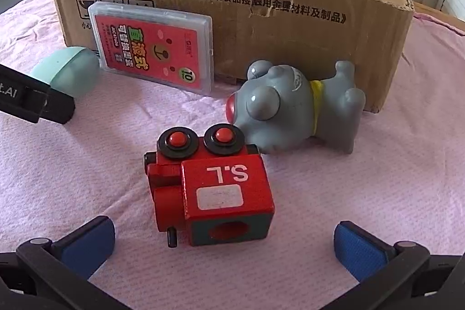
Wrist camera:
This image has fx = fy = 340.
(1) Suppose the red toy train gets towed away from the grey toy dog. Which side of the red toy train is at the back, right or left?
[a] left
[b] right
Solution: b
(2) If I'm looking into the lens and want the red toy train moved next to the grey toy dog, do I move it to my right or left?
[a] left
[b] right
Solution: a
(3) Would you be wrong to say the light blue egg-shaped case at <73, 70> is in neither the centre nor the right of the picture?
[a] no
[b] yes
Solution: a
